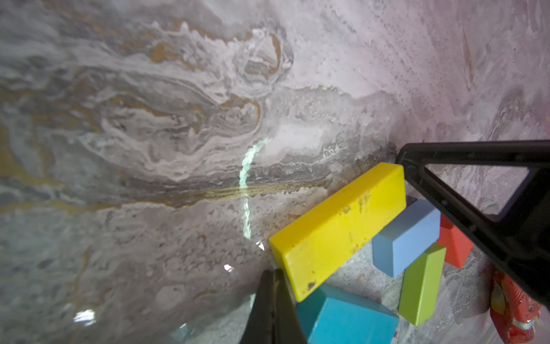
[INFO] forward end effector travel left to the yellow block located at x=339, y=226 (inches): 0.4
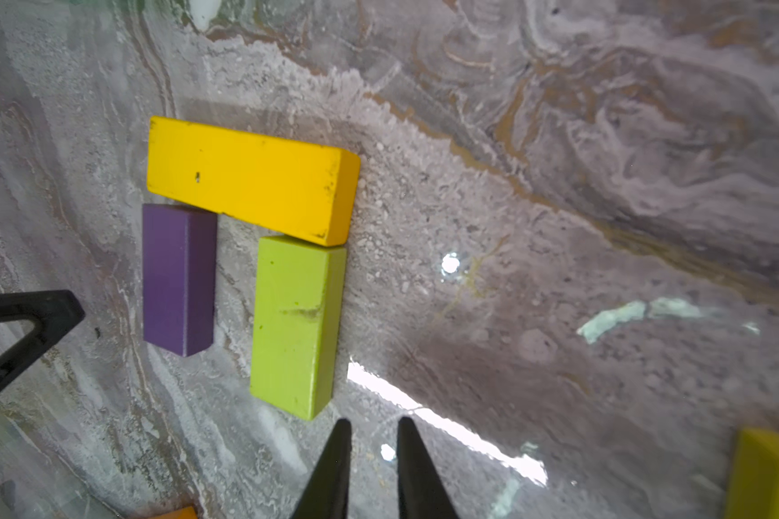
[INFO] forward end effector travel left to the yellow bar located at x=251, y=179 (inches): 1.8
